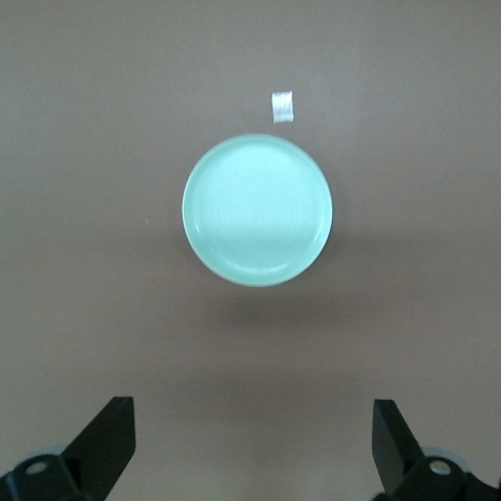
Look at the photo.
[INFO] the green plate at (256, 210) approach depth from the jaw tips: 35.8 cm
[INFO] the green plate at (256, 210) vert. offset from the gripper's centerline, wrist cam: Up: 8.8 cm
